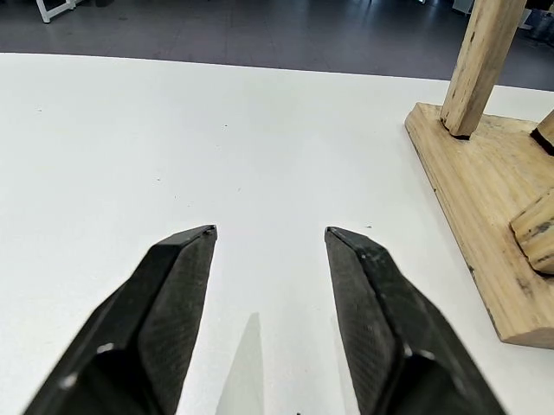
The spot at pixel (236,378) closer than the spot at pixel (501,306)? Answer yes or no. yes
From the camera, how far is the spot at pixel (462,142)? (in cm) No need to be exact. approximately 25 cm
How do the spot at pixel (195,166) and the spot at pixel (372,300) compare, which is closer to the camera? the spot at pixel (372,300)
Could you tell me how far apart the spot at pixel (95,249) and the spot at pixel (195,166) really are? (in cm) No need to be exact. approximately 10 cm
